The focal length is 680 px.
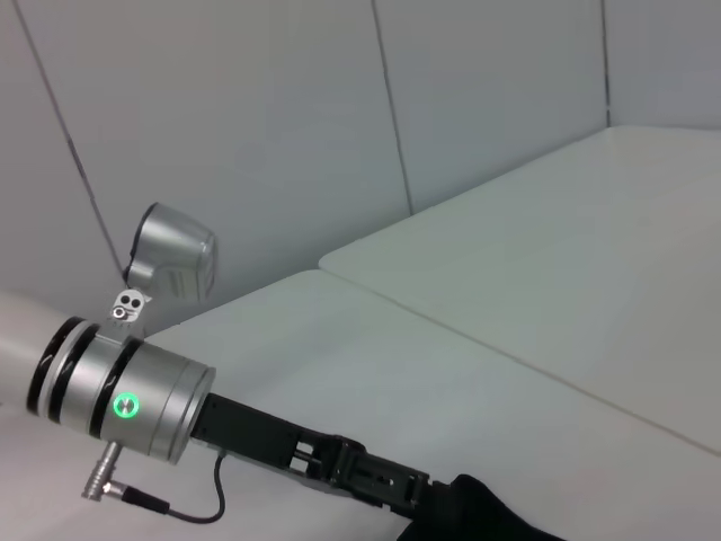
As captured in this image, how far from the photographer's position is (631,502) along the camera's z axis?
1.360 ft

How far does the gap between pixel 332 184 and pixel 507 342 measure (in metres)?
0.397

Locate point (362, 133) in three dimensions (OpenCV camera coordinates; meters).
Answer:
(-0.007, -0.186, 0.915)

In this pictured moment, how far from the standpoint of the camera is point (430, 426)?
52.2cm

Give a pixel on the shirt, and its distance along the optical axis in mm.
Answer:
(484, 513), 422 mm

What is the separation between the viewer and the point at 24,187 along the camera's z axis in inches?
29.49

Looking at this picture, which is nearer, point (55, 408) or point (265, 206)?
point (55, 408)

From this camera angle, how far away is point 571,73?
1051mm

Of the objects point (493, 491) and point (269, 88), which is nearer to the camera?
point (493, 491)

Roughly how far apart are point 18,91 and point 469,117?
1.898ft

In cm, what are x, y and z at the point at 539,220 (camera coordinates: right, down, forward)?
(21.2, -6.4, 84.6)

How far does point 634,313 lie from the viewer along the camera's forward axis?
607mm

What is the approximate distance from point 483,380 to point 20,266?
0.536m

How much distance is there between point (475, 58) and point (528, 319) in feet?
1.555

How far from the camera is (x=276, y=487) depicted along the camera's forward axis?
19.55 inches

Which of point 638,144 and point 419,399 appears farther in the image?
point 638,144

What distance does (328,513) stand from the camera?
46.0 cm

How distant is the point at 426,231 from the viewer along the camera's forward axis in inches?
35.27
